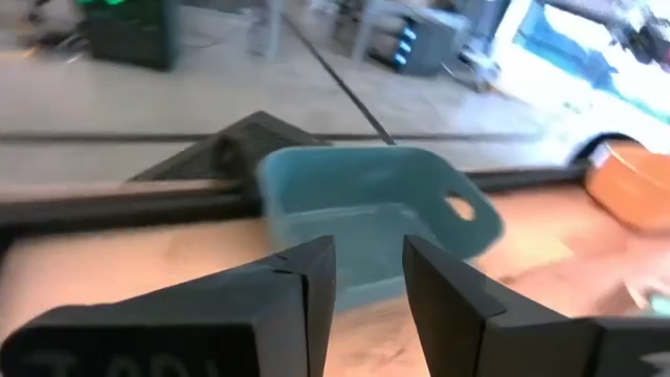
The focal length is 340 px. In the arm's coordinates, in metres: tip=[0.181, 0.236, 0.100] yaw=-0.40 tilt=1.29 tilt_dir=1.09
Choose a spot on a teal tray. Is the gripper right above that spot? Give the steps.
Teal tray: pixel (365, 209)
Where the gripper would land: below the image
Offset right in the image ≈ 0.039 m
Offset up in the image ≈ 0.148 m
Image right, in the arm's axes = (cos(yaw), sin(yaw)) = (cos(-0.40), sin(-0.40)) = (0.921, -0.389)
Image up, in the arm's axes = (-sin(yaw), cos(yaw)) = (0.389, 0.921)
Move = offset right · image right + offset up · image up = 0.039 · (0.921, -0.389) + 0.148 · (0.389, 0.921) = (0.093, 0.121) m
Goal = tip + move = (0.181, 0.236) + (0.093, 0.121) = (0.274, 0.357) m
Length of the move = √(0.093² + 0.121²) = 0.153 m
Lined up (within 0.02 m)? 0.153 ≥ 0.02, so no
